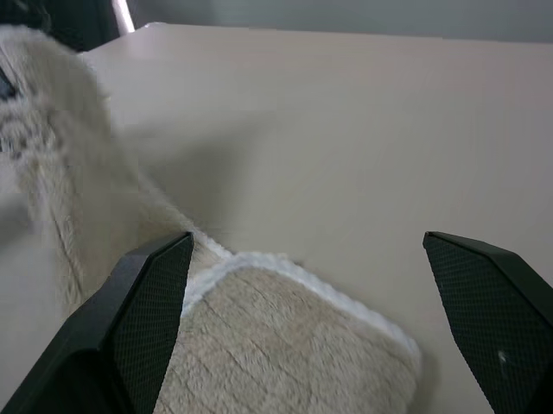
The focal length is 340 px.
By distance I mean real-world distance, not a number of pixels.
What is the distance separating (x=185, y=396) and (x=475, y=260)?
0.14m

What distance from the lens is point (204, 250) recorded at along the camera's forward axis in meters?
0.23

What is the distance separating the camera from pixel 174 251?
0.09m

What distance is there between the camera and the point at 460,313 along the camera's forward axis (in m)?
0.09

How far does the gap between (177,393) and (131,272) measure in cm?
11.3

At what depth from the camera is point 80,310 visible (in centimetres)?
6.3

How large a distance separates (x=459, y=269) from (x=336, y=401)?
9.5 cm

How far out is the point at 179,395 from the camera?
15.5 cm

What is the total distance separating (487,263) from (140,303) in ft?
0.24

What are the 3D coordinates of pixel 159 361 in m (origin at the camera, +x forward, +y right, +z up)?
(0.074, -0.025, -0.034)

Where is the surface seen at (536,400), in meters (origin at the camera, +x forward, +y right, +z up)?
(0.062, 0.048, -0.035)

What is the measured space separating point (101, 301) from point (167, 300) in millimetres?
19

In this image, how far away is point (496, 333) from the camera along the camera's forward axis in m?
0.07

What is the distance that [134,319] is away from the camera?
0.210 ft

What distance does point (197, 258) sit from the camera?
22.7 cm

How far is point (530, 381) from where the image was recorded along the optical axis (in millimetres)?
62

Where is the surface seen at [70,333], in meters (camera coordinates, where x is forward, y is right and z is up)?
(0.058, -0.035, -0.022)

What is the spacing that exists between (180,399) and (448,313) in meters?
0.12
